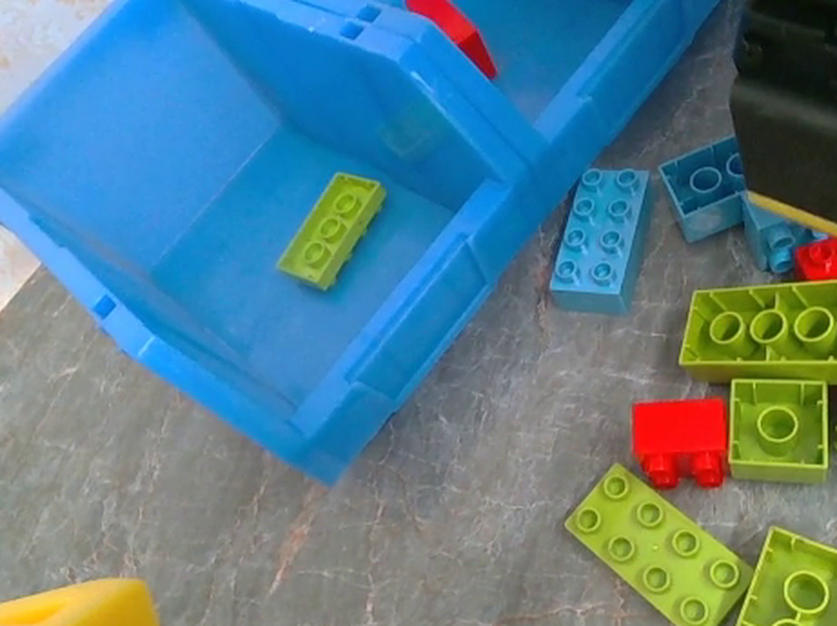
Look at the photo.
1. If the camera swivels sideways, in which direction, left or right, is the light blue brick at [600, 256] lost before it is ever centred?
left
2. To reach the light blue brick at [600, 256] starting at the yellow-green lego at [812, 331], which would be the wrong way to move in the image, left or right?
right
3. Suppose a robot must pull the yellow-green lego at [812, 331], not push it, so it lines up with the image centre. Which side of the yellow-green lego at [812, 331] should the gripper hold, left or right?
left
